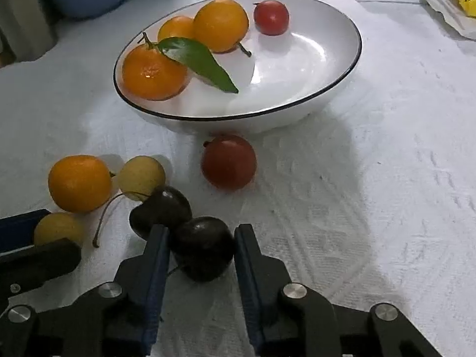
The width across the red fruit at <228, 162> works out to 2.7 centimetres.
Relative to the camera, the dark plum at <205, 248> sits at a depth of 11.1 centimetres.
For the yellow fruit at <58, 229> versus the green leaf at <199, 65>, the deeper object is the green leaf.
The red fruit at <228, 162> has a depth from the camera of 14.2 centimetres.
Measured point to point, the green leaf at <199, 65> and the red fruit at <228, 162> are 7.1 centimetres apart.
